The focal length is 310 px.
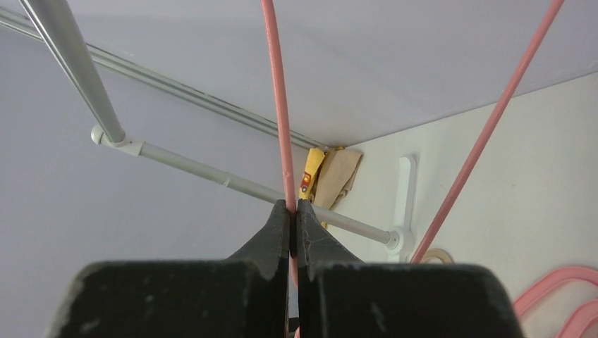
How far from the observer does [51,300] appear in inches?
27.02

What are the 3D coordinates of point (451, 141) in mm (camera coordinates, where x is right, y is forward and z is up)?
(299, 588, 56)

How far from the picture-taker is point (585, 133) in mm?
395

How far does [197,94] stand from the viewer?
2.764 ft

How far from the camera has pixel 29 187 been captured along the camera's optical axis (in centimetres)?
69.0

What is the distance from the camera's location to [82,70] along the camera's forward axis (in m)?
0.23

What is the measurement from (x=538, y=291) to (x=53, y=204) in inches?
36.70

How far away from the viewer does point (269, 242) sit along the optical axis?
3.54 inches

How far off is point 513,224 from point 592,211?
3.51 inches

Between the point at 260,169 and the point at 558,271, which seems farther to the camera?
the point at 260,169

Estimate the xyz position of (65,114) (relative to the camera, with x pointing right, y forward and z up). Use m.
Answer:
(-0.564, 0.733, 0.135)

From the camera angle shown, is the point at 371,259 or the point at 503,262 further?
the point at 371,259

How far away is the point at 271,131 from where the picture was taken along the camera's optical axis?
93.9cm

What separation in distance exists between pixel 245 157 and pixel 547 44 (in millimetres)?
719

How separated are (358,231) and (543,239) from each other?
269mm

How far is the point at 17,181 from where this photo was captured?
0.68 meters

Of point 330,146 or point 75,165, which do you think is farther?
point 330,146

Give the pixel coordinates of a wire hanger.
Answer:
(278, 105)
